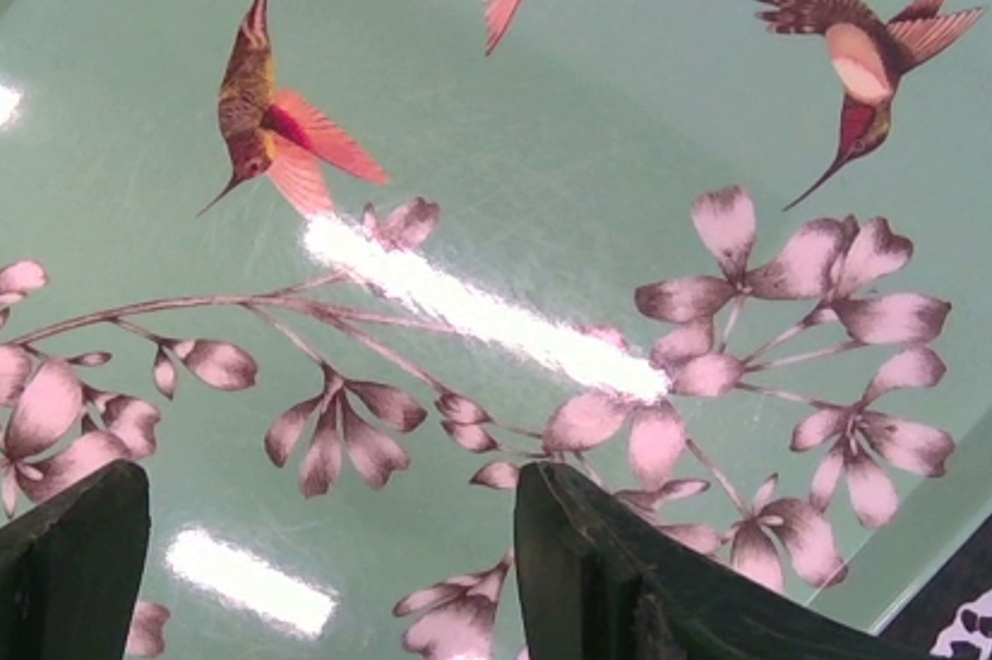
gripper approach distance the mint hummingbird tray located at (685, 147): 0.132 m
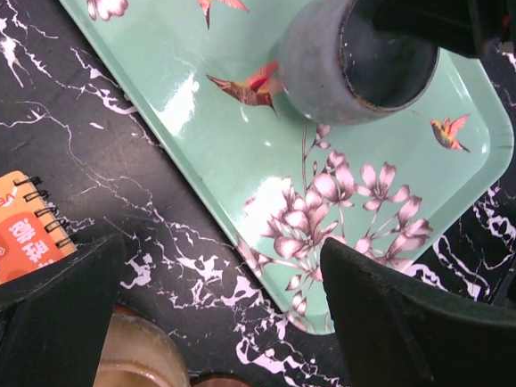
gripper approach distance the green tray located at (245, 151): 0.134 m
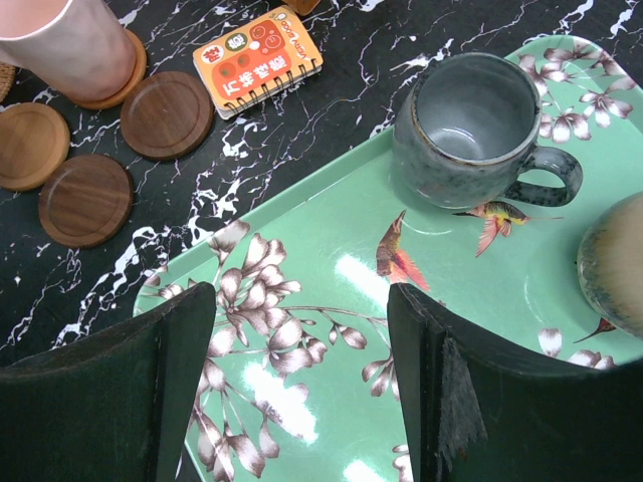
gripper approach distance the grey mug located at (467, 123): 0.191 m
